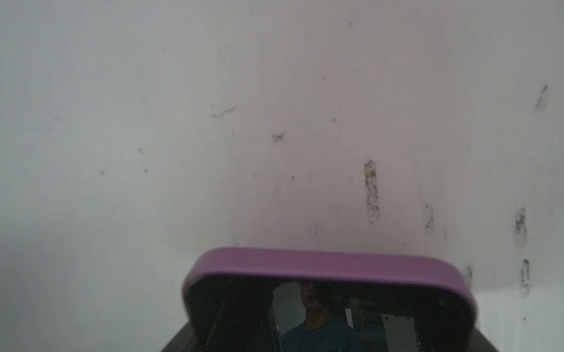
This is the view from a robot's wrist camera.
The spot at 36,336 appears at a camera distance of 14.3 centimetres.
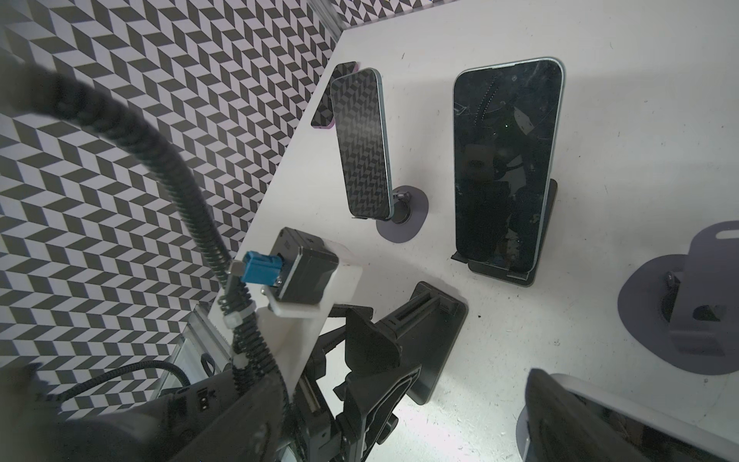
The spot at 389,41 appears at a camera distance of 51.8 centimetres.
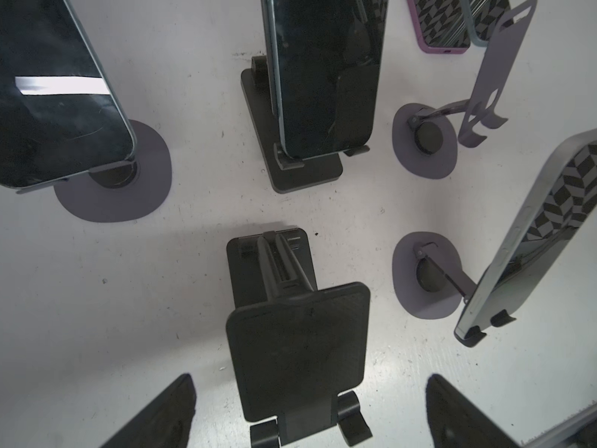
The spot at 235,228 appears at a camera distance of 22.1 centimetres.
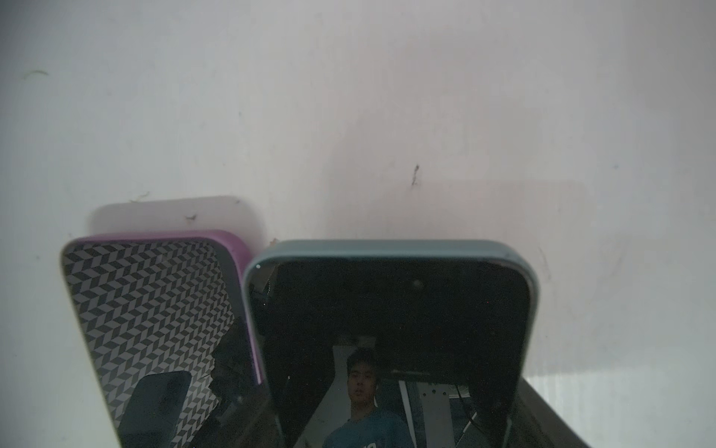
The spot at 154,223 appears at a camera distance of 9.6 centimetres.
